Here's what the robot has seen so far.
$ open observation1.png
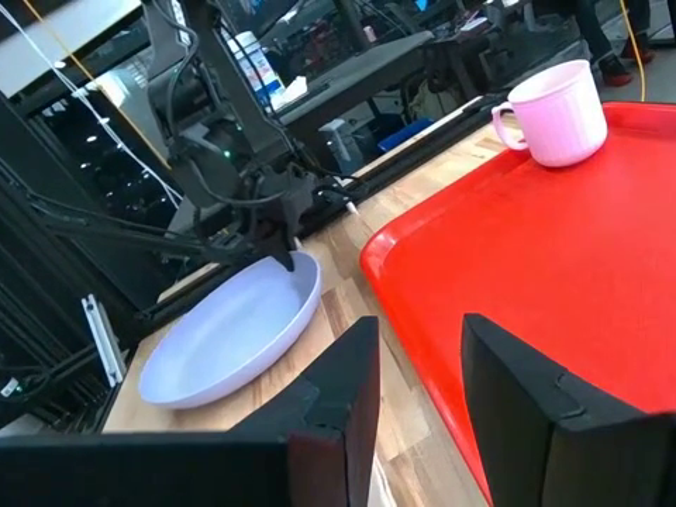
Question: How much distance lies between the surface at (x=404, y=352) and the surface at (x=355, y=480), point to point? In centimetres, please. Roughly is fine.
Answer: 33 cm

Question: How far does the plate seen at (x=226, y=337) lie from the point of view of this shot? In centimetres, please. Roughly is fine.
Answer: 61 cm

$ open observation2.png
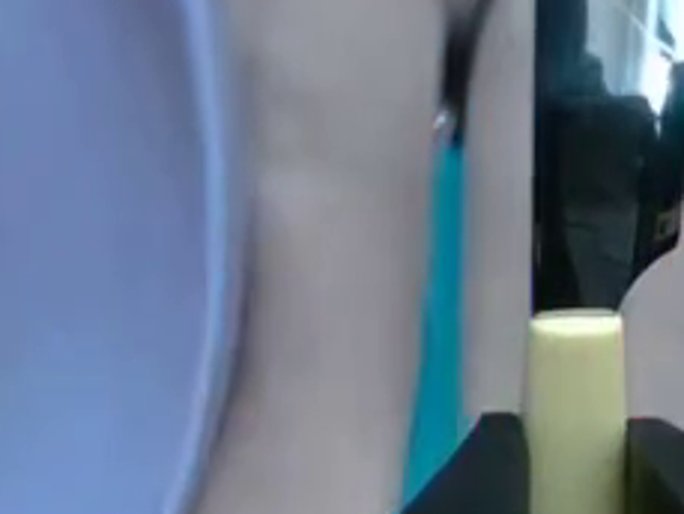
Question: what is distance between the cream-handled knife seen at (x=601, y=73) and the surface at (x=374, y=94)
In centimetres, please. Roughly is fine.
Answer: 6 cm

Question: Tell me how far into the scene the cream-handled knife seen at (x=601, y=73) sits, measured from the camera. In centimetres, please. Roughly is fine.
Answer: 10 cm

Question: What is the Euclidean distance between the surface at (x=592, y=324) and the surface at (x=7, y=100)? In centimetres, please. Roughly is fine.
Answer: 14 cm

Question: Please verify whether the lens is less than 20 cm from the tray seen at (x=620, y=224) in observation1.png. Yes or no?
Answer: No

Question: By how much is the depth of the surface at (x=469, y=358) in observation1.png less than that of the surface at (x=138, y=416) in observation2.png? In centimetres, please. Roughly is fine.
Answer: 10 cm

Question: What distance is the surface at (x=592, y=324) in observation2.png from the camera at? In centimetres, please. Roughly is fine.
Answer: 10 cm

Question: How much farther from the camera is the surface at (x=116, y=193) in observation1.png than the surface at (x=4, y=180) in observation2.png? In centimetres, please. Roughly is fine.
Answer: 370 cm

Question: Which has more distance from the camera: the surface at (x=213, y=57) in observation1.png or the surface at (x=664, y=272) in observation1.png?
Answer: The surface at (x=213, y=57) in observation1.png

